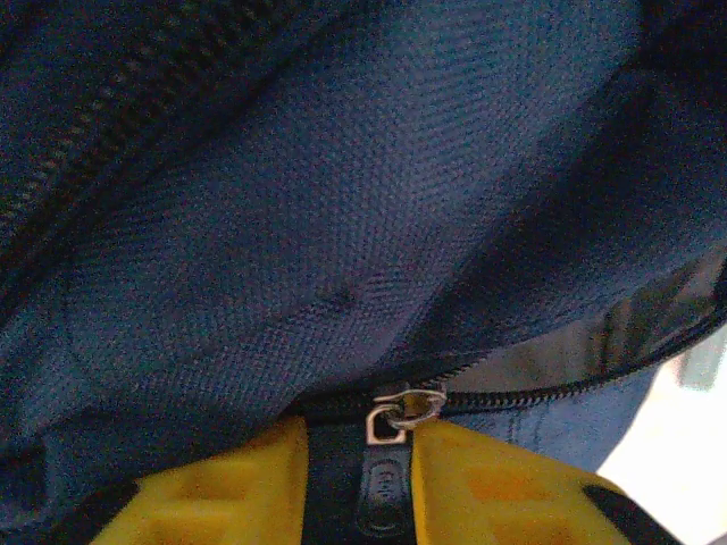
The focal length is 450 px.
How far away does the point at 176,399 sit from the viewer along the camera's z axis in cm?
6.5

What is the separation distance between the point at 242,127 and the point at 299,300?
0.02 metres

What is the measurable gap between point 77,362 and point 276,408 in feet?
0.10

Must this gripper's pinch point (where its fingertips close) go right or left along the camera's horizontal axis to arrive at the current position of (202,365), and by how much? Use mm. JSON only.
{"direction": "left", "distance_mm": 23}

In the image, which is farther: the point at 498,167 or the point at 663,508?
the point at 663,508

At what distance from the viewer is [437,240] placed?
2.55 inches

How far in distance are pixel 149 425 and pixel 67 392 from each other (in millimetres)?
12

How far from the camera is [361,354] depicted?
6.9cm

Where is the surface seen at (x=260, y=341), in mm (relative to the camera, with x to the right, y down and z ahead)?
(-14, 9, 64)

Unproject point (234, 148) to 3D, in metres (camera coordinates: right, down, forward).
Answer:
(-0.015, -0.016, 0.054)

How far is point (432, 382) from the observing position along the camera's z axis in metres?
0.08

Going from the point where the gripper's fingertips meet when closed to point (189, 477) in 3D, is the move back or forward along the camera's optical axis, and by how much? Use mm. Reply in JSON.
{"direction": "back", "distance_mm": 25}

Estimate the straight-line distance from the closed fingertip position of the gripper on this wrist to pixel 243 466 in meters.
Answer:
0.03

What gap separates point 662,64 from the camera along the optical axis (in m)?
0.07

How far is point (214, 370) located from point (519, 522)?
47 mm

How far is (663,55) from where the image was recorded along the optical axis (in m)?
0.06

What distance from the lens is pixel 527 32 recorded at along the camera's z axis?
53mm

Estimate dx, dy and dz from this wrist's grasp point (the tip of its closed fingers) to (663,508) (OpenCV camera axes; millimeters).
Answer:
(175, 99, 159)

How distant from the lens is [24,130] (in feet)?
0.17

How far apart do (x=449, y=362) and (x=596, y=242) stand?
0.03 meters

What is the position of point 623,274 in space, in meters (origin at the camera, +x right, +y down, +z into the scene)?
(0.041, 0.000, 0.067)

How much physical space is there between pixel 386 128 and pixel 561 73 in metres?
0.03

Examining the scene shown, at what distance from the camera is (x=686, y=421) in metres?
0.27

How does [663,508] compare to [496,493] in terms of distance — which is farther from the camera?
[663,508]
